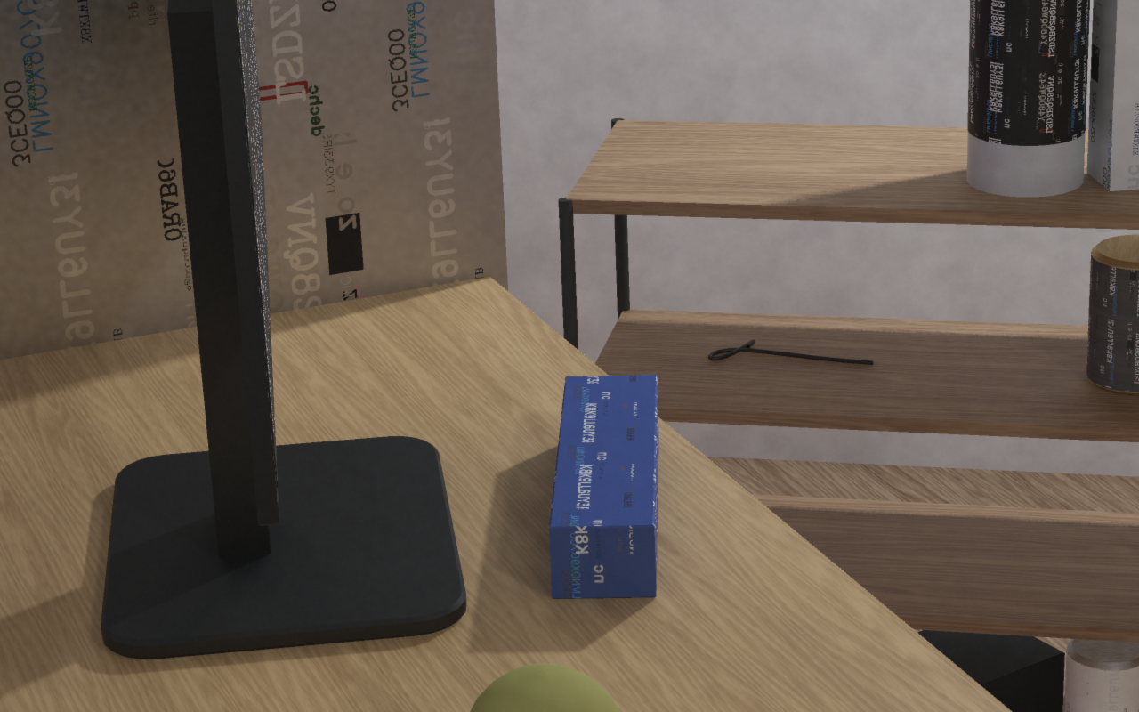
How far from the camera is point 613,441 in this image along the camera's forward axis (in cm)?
130.9

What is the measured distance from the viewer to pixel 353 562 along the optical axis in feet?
4.113

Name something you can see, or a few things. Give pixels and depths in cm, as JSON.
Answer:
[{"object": "box", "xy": [606, 489], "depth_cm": 125.4}]

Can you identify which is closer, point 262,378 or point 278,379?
point 262,378

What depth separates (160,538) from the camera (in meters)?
1.287

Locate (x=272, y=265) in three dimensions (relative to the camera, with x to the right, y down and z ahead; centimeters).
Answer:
(-18.3, -5.6, 160.2)

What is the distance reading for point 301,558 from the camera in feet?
4.133

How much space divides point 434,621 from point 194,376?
372 millimetres

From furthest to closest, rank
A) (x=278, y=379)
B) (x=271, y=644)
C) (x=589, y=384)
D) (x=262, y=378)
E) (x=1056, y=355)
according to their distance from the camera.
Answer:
1. (x=1056, y=355)
2. (x=278, y=379)
3. (x=589, y=384)
4. (x=271, y=644)
5. (x=262, y=378)

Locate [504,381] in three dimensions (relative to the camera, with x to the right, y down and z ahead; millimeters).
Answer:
(-37, 15, 1493)

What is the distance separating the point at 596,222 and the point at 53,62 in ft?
6.841

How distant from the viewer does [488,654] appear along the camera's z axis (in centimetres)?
118.1

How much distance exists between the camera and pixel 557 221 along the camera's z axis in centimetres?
357.8

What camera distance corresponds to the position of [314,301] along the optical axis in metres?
1.621

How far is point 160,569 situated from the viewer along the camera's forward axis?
125.4 cm

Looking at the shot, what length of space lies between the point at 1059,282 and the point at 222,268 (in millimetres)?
2398

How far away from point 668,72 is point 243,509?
227.7 centimetres
